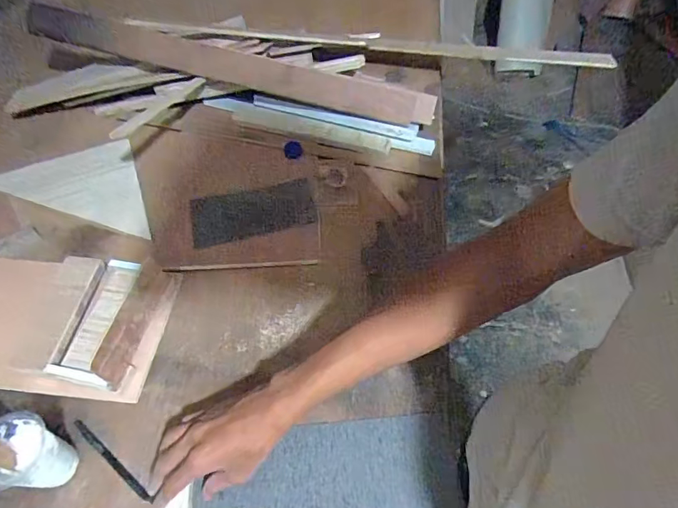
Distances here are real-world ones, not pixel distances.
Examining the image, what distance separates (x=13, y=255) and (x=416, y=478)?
2.172 feet

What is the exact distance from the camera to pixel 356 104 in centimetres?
75.4

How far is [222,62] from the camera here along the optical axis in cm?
75.6

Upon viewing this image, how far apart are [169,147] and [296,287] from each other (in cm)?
43.0

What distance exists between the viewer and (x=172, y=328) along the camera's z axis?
588mm

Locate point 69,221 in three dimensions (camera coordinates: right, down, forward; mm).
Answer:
(-444, -53, 719)

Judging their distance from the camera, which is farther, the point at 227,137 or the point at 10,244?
the point at 227,137

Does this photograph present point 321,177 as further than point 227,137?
No

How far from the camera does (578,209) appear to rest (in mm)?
291

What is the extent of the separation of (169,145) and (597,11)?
7.638ft

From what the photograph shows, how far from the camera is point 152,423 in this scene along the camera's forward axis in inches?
21.07

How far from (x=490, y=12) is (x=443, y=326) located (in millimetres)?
2090

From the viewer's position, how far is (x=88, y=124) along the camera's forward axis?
91.6 centimetres

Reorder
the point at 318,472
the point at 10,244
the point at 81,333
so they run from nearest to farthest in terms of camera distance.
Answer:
1. the point at 318,472
2. the point at 81,333
3. the point at 10,244

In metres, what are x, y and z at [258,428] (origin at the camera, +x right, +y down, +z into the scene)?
(-0.077, 0.167, 0.417)

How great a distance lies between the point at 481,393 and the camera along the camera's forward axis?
1.679ft

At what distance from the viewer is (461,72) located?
0.877 m

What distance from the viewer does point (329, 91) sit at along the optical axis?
749 millimetres

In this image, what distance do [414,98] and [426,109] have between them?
0.029 m

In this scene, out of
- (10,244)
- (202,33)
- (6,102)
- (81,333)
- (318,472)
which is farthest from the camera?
(6,102)

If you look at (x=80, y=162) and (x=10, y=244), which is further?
(x=80, y=162)

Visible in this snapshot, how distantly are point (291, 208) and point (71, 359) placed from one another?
14.19 inches

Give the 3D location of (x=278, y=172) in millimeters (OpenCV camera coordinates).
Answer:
(-107, -145, 773)
